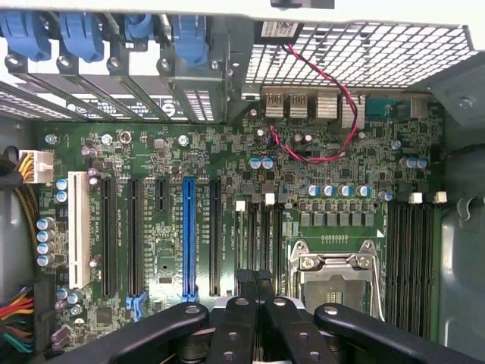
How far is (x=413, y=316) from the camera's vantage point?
0.805 ft

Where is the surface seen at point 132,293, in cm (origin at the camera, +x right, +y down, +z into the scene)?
(-8.3, 8.2, 22.6)

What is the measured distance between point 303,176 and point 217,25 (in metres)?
0.149

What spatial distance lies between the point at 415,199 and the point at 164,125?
0.202 metres

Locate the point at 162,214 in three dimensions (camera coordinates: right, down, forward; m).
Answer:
(-0.062, 0.022, 0.234)

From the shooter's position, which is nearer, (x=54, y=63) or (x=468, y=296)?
(x=54, y=63)

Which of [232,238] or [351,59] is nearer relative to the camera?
[351,59]

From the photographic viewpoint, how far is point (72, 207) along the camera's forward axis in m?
0.216

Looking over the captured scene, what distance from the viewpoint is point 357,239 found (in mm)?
244

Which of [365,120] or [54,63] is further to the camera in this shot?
[365,120]

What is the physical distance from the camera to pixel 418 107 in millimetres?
219

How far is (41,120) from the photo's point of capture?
225 mm

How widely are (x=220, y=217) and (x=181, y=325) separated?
0.144 meters

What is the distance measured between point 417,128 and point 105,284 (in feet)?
0.914

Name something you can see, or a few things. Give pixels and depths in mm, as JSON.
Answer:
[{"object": "motherboard", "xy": [160, 250], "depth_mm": 235}]

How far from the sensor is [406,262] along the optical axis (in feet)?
0.799

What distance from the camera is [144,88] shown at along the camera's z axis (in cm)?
14.4

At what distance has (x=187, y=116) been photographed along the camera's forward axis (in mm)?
207
